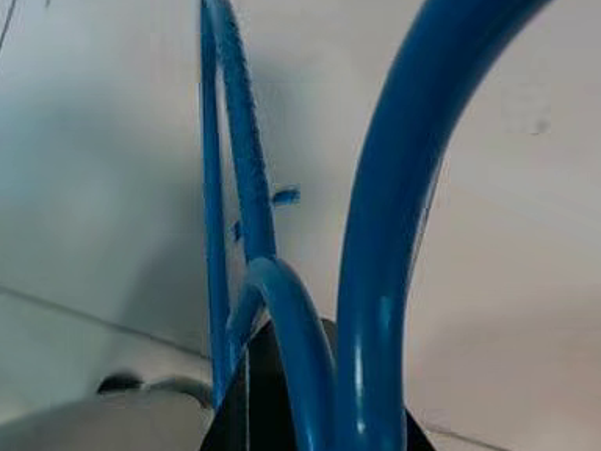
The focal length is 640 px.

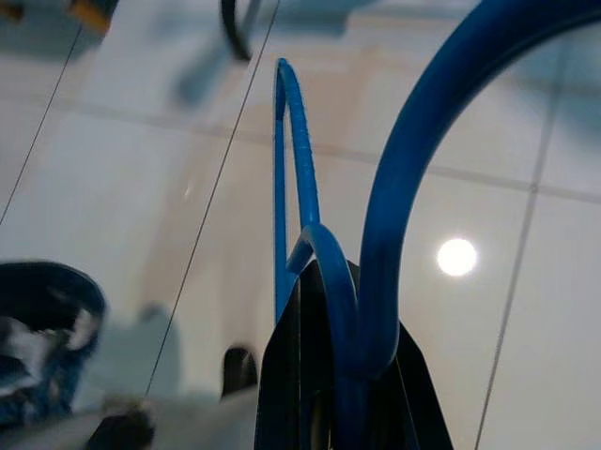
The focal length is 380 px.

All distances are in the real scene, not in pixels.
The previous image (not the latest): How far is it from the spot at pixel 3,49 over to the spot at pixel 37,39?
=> approximately 5.0 cm
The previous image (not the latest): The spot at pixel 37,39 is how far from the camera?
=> approximately 77.6 cm
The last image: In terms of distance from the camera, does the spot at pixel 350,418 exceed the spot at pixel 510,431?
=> no
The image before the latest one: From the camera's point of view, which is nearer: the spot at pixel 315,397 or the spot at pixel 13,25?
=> the spot at pixel 315,397
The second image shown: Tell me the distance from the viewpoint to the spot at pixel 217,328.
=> approximately 68.6 cm
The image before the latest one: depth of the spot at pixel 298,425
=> approximately 6.7 cm
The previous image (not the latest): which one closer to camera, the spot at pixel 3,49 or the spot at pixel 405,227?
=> the spot at pixel 405,227
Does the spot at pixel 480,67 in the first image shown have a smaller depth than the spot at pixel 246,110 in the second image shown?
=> yes
